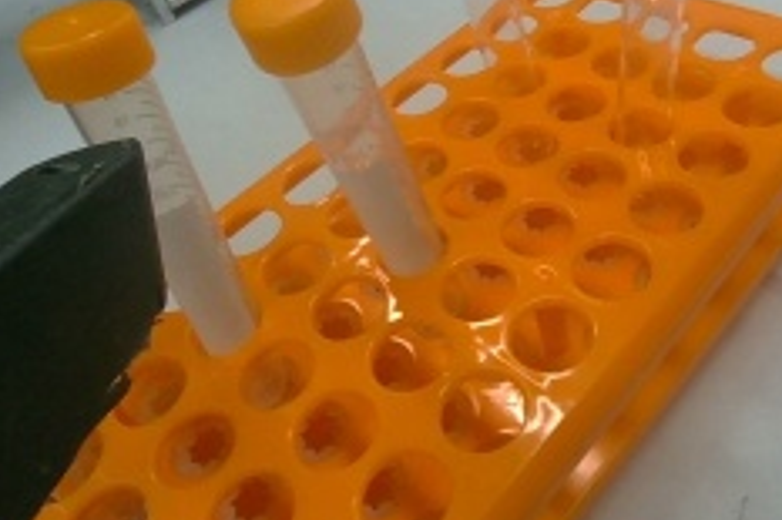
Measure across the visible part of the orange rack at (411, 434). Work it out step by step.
True size ~ 12.4 cm
Edge pixels: (271, 173), (623, 454)
Size in the image = sqrt((623 - 271)**2 + (454 - 173)**2) = 450 px
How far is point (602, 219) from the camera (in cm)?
18.1
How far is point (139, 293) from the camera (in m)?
0.081
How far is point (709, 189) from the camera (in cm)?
18.0
